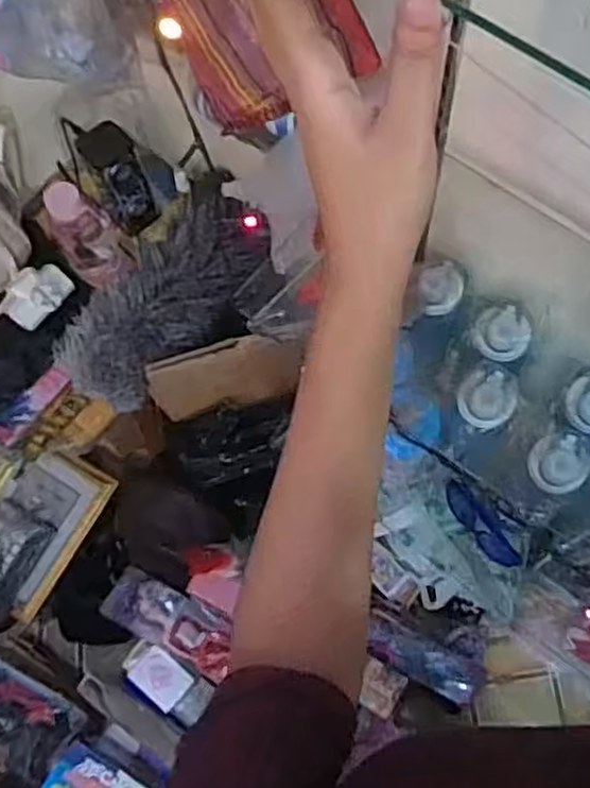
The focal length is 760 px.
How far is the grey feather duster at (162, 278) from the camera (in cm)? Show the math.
Edges: (245, 205), (77, 390)
True span: about 35.0 cm
Apparent span = sqrt((245 - 77)^2 + (390 - 205)^2) = 250 px
Distance from the camera = focal length * true span / apparent span = 760 * 35.0 / 250 = 106.4 cm
